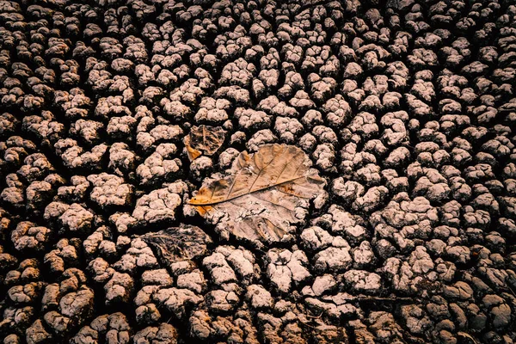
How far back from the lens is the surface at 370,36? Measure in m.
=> 0.681 meters.
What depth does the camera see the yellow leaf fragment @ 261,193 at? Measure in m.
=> 0.596 meters.
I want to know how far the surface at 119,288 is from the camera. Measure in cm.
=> 53.2 centimeters.
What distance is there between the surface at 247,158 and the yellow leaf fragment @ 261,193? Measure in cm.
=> 4.6 centimeters.
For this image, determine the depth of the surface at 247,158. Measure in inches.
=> 24.1 inches.
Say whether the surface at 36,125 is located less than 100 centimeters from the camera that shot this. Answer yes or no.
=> Yes.
